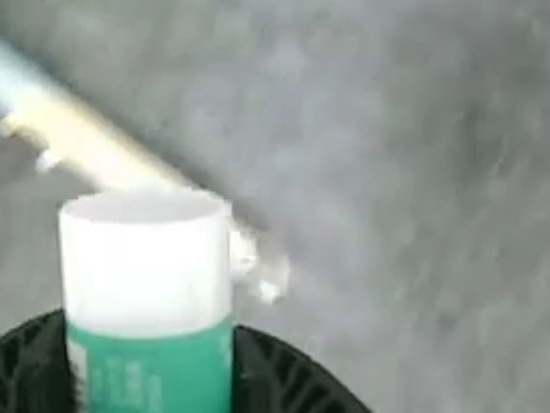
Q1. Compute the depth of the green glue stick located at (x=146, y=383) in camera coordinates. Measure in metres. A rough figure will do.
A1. About 0.12 m

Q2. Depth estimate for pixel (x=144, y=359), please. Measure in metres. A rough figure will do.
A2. About 0.12 m

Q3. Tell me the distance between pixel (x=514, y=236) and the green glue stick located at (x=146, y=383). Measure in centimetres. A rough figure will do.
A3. About 16 cm

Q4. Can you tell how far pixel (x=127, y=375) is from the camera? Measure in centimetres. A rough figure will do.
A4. About 12 cm

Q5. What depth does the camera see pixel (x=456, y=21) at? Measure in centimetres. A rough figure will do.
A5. About 23 cm

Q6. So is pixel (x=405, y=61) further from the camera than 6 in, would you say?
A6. Yes

